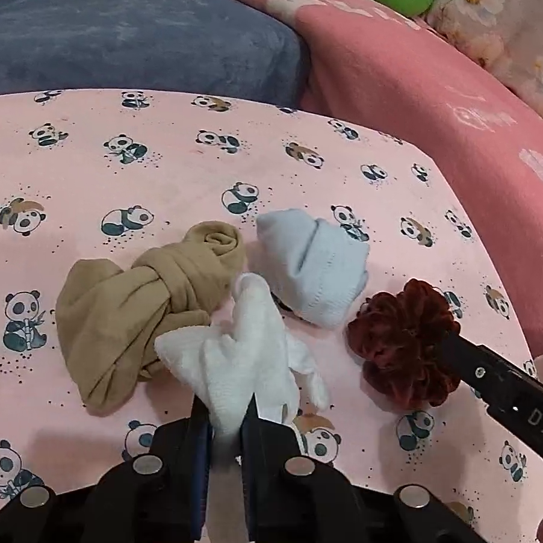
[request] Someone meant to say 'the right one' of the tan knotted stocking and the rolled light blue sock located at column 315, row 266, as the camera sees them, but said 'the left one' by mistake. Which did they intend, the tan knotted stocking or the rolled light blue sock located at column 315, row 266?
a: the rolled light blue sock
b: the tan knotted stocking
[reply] a: the rolled light blue sock
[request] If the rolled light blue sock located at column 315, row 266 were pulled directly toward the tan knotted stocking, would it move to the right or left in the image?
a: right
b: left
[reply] b: left
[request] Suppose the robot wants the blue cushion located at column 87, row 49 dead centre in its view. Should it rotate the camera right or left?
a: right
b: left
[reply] b: left
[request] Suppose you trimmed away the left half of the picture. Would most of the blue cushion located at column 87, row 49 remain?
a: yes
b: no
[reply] b: no
